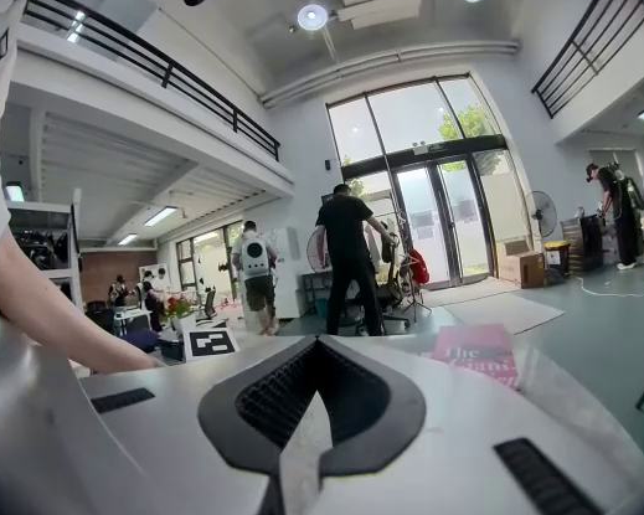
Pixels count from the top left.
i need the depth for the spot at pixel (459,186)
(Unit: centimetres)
The depth is 295.6 cm.

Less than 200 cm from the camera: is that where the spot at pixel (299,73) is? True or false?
False.

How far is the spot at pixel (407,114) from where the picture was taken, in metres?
About 3.051 m.

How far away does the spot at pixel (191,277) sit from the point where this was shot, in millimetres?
Somewhere near 4864 mm.

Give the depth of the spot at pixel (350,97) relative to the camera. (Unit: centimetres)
That's 331.2 cm.

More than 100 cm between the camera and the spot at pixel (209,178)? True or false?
True.

